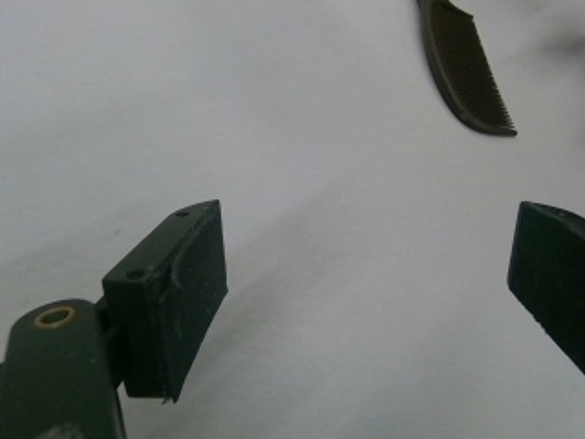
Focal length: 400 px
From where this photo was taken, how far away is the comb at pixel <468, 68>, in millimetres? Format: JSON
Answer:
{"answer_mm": 247}
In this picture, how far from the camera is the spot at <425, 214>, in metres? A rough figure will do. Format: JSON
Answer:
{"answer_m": 0.19}
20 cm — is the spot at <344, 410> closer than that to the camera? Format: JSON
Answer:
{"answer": true}
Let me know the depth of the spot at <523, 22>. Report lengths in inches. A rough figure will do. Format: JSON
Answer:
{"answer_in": 12}
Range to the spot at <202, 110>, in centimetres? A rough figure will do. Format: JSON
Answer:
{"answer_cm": 18}
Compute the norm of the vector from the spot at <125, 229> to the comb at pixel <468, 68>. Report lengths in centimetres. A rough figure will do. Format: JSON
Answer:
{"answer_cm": 23}
